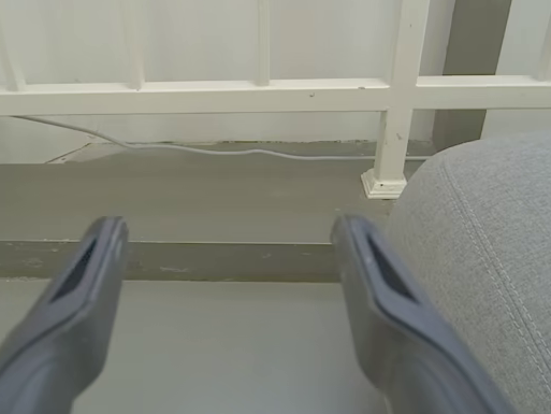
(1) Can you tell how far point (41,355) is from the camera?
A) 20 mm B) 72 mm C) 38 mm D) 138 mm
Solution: B)
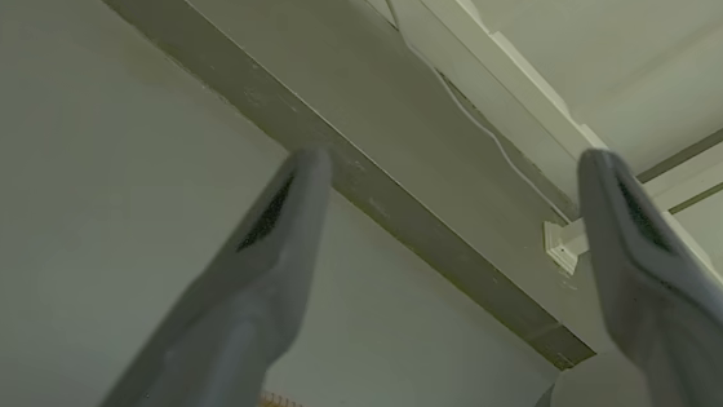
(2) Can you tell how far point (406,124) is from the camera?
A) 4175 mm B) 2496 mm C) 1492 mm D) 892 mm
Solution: D)
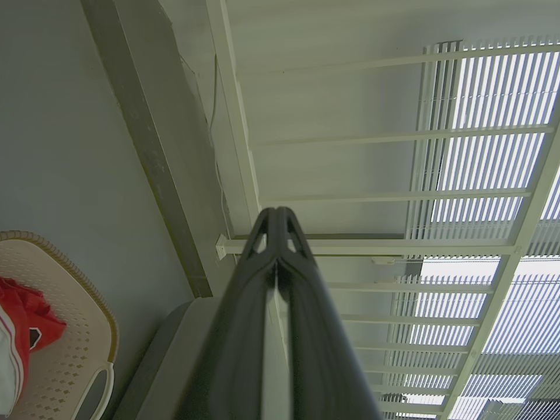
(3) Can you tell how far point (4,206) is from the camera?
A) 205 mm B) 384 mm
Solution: B)
